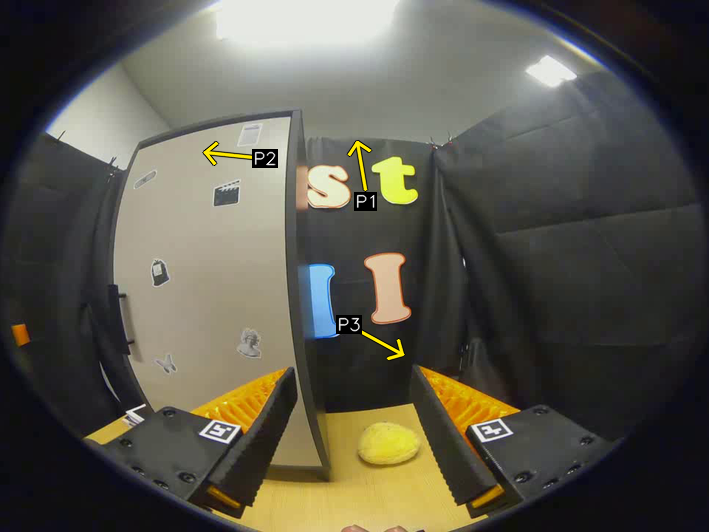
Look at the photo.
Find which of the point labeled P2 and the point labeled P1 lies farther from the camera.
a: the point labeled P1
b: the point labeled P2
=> a: the point labeled P1
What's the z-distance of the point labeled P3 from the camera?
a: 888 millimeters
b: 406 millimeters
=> a: 888 millimeters
